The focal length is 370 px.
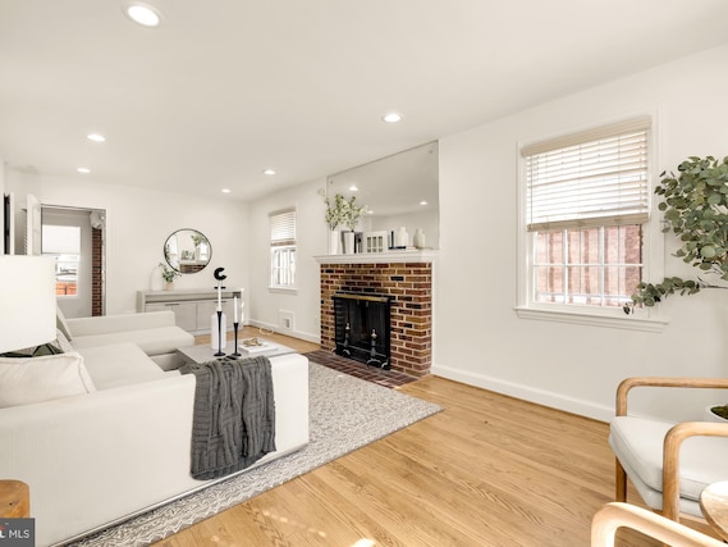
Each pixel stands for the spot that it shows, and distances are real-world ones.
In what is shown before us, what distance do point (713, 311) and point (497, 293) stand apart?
136 centimetres

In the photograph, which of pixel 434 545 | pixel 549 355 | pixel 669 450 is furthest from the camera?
pixel 549 355

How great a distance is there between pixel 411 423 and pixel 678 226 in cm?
206

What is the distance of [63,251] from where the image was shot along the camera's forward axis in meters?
5.82

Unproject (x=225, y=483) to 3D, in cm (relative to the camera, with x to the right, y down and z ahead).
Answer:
(-72, 109, 189)

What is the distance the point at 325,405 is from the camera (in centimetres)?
293

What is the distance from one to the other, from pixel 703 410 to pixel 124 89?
4.38 meters

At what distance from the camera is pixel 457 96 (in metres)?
2.78

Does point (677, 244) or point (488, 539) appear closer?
point (488, 539)

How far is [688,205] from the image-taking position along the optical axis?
2074mm

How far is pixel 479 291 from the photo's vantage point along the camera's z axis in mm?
3387

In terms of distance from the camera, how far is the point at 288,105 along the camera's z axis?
2904 millimetres

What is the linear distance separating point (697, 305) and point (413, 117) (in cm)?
239

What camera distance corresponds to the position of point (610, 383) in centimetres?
266

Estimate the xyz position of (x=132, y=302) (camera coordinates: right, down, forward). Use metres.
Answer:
(-3.63, 0.46, 5.65)

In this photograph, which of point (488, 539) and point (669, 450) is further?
point (488, 539)

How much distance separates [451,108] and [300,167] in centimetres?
229

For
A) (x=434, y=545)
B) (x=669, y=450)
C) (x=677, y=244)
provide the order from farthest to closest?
(x=677, y=244) > (x=434, y=545) > (x=669, y=450)

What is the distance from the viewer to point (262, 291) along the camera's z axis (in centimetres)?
657

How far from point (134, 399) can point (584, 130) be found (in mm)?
3276

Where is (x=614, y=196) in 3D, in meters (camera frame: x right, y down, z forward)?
(1.77, -0.54, 2.64)

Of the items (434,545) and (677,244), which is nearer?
(434,545)

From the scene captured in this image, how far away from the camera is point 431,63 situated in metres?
2.32
